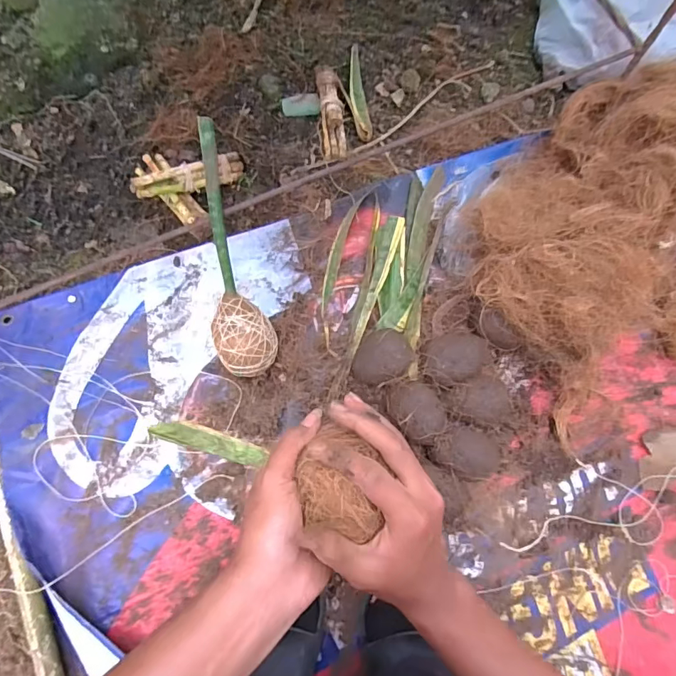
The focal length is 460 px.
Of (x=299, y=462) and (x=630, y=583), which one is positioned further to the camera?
(x=630, y=583)

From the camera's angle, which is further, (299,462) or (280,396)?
(280,396)

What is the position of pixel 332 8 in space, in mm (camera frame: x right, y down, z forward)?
(-9, -525, 727)

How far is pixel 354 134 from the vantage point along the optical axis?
0.660 m

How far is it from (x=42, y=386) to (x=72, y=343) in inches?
2.43

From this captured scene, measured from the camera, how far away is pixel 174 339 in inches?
22.76

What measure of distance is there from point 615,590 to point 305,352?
0.448 meters

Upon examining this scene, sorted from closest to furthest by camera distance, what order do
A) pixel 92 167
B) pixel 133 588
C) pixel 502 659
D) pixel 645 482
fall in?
pixel 502 659, pixel 133 588, pixel 645 482, pixel 92 167

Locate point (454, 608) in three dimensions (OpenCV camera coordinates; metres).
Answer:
(0.079, 0.183, 0.308)

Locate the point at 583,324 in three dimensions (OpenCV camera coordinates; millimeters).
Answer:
(269, -14, 500)

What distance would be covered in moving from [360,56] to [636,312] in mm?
540

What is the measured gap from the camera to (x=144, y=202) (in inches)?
25.21

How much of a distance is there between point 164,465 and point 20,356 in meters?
0.229

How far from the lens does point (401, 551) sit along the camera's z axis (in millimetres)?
285

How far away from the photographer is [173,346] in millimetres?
575

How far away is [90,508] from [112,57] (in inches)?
25.06

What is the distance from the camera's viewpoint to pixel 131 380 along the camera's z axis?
0.565 meters

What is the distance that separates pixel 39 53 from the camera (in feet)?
2.144

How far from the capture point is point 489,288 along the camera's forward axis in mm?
511

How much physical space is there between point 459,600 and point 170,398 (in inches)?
15.40

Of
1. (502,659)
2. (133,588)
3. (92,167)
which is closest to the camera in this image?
(502,659)

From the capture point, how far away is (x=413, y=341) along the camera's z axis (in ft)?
1.894
